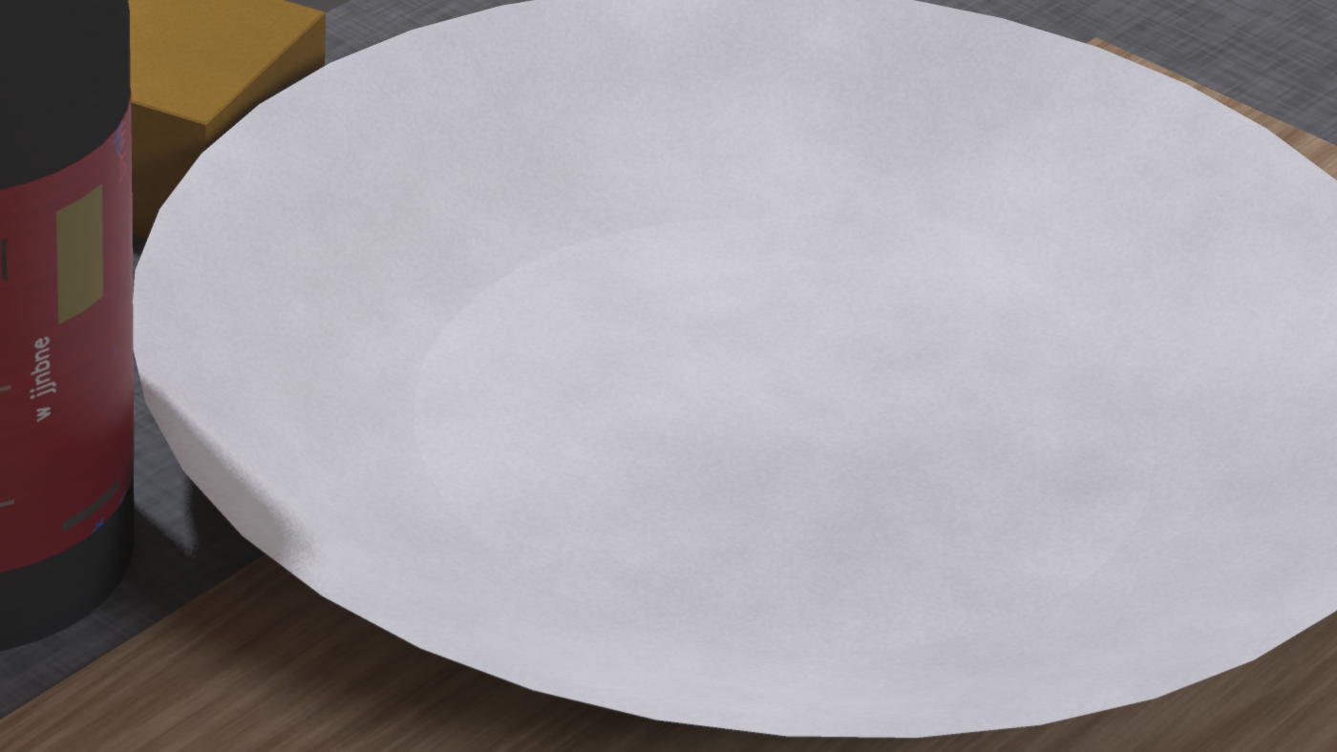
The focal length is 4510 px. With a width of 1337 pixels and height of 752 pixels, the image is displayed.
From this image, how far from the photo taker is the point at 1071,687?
655 mm

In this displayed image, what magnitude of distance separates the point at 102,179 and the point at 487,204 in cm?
13.3

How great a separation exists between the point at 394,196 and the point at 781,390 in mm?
77

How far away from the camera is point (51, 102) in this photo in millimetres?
631

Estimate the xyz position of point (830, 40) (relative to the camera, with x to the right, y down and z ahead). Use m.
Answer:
(0.029, -0.060, 0.802)

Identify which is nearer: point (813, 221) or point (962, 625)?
point (962, 625)

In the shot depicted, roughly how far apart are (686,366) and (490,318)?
1.36 inches

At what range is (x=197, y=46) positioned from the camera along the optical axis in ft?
2.54

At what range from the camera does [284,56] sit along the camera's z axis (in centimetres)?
77.7

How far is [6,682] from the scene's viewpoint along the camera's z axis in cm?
67.4

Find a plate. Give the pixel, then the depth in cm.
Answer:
[766, 361], 74.7 cm

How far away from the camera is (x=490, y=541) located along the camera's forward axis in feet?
2.30

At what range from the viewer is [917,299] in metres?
0.77

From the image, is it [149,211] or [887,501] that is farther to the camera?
[149,211]

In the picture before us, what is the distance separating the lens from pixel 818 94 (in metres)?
0.80

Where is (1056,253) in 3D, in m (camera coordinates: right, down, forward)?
(0.067, -0.021, 0.774)

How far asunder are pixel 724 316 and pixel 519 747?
0.12 metres

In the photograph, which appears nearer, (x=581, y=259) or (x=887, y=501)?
(x=887, y=501)
